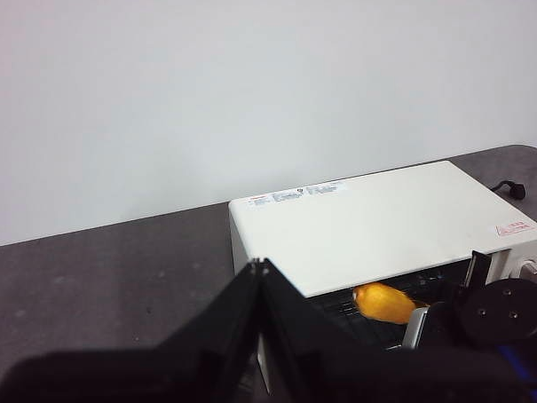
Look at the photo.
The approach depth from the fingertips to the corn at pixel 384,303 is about 25.1 cm.
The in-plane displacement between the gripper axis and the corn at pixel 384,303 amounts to 13.0 cm right and 18.8 cm down.
